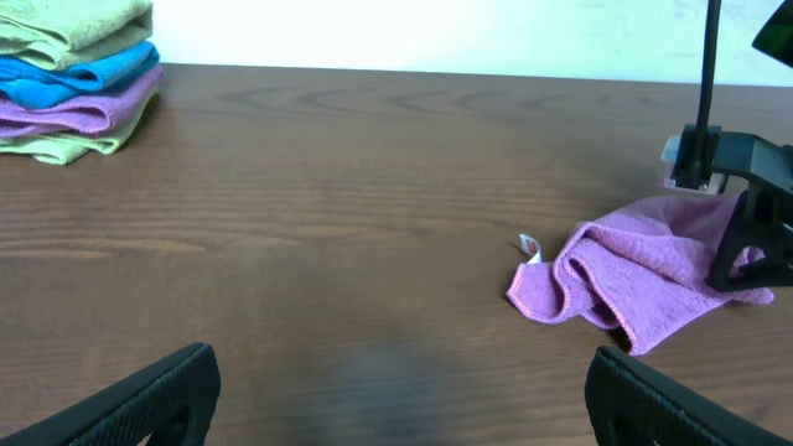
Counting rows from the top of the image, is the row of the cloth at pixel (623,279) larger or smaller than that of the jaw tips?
Smaller.
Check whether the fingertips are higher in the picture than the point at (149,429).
Yes.
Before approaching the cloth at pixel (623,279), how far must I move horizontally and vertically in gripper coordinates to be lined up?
17.6 centimetres to the right, then 10.4 centimetres down.
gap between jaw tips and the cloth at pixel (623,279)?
28.0 centimetres.
